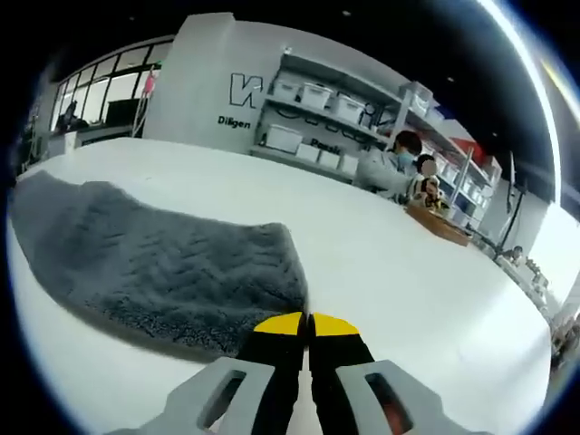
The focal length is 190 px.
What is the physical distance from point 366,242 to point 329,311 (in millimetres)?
209

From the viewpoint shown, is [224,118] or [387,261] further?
[224,118]

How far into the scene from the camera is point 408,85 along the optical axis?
1.732m

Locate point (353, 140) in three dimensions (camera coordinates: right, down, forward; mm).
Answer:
(755, -1211, 2415)

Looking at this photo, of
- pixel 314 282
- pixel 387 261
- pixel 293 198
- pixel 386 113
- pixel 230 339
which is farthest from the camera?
pixel 386 113

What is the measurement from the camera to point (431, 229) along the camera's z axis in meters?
0.682

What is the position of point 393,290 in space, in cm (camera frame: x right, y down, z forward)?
(12.6, 8.5, 22.6)

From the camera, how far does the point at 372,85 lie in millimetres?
1592

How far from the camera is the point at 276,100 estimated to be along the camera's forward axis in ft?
5.259

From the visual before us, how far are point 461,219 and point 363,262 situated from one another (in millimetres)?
3802

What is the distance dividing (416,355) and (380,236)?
0.299 metres

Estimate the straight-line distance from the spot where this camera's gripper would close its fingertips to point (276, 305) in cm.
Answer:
2.9

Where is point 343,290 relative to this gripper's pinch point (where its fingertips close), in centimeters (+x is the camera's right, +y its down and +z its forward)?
(3.6, 1.5, 7.2)

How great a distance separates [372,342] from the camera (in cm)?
14.1

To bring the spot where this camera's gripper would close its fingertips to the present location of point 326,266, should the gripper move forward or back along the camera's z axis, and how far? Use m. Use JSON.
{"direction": "forward", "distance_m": 0.104}

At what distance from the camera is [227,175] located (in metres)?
0.455

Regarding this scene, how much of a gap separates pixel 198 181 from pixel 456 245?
0.991 meters

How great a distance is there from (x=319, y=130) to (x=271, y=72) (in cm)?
105.7

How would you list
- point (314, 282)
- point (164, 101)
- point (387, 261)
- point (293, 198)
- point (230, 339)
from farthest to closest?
point (164, 101) → point (293, 198) → point (387, 261) → point (314, 282) → point (230, 339)

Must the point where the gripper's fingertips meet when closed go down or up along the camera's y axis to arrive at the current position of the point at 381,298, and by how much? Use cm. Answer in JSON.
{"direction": "down", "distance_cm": 3.0}

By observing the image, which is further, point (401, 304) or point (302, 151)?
point (302, 151)

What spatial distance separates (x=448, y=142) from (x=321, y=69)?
2084mm

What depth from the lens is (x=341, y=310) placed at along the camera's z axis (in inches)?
6.71

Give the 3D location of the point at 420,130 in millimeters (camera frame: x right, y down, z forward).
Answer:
(1901, -1504, 2296)

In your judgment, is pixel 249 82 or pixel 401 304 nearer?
pixel 401 304

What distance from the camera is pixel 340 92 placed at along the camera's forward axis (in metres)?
2.076

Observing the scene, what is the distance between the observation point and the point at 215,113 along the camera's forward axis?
6.640 ft
